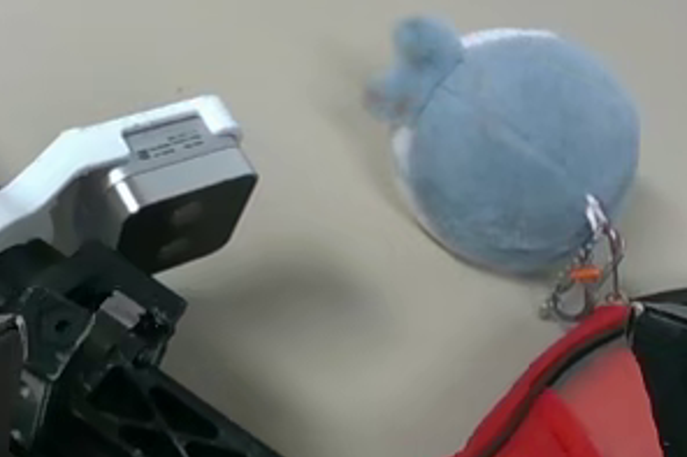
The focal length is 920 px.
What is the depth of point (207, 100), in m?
0.226
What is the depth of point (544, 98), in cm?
27.7
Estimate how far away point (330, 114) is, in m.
0.342
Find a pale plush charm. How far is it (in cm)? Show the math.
Location: (509, 149)
Opposite edges: (394, 139), (636, 167)
Span in the image = sqrt((636 - 394)^2 + (167 - 139)^2) = 244 px
Actual span: about 7.4 cm
Distance = focal length * actual span / span in the image = 920 * 7.4 / 244 = 27.9 cm
